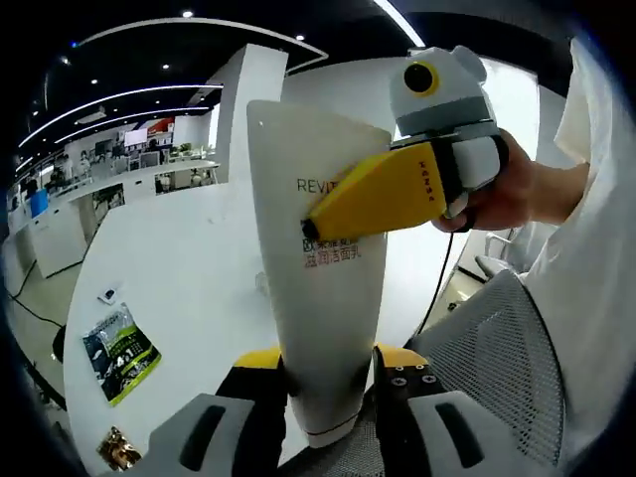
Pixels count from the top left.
How far into the scene is the point at (328, 77), counting from the camera (cm)? Just the number.
248.1

How far from the camera would you say the white squeeze tube seen at (318, 298) is (cm)? Just the number.
6.7

Guess how far the white table seen at (189, 268) is from the lens. Give it in cm. Just the number.
35.3

Is the distance from the camera to the point at (401, 287) smaller than the distance from the camera to the point at (240, 123)?
yep

Depth of the point at (181, 234) from the viewer (cm)? Just the number.
47.0

How far from the camera would you say the point at (302, 73) is (cm)? Just the number.
269.7

depth check: the point at (189, 105) beyond the point at (499, 205)?
yep

